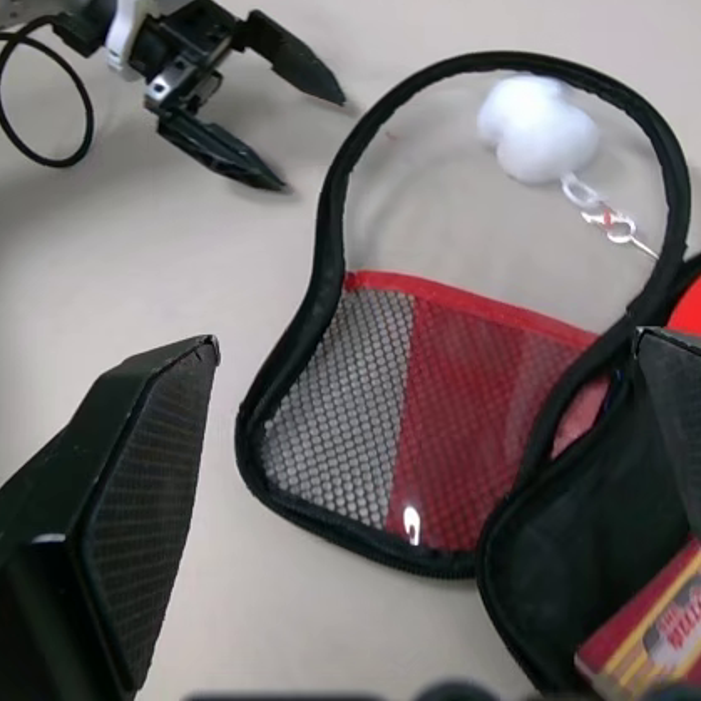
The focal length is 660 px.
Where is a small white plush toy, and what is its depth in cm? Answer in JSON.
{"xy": [542, 139], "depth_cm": 35.0}
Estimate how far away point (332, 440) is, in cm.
26.7
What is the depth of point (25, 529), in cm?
5.9
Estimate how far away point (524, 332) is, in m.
0.286
